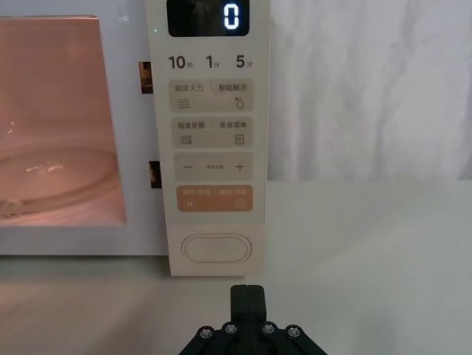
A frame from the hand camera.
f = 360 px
Can u tell how long the button at (203, 248) is
No need to be exact. Write numbers in words. six centimetres
